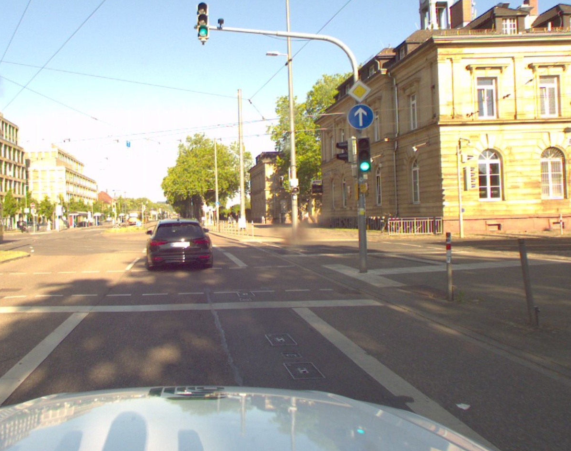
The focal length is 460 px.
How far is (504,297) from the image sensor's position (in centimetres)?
849

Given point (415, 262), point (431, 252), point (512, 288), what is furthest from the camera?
point (431, 252)

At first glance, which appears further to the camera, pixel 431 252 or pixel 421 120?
pixel 421 120

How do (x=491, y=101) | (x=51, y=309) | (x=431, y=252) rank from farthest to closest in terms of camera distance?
(x=491, y=101) > (x=431, y=252) > (x=51, y=309)

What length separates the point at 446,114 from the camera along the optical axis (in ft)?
89.0

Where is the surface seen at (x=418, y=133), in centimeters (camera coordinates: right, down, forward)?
(725, -529, 2940)

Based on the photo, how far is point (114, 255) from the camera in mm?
17410

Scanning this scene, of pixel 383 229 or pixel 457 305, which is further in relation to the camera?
pixel 383 229

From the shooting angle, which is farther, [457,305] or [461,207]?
[461,207]

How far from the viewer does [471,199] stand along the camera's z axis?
2749 centimetres

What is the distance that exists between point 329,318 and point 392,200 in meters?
26.0

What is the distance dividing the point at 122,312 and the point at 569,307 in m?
6.48

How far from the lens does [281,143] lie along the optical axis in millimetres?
72321

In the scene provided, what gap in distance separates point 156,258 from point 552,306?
8.13 m

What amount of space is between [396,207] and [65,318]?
90.7 ft

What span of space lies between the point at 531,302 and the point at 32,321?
24.4 ft

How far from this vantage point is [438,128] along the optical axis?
27297 millimetres

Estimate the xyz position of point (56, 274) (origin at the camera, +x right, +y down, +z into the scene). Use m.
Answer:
(-6.16, 1.34, 11.49)

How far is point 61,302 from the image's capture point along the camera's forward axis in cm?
775

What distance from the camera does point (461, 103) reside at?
89.6ft

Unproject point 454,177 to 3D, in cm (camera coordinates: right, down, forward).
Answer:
(848, -258, 2726)

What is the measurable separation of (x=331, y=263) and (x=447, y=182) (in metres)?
15.4

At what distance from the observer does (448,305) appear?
316 inches
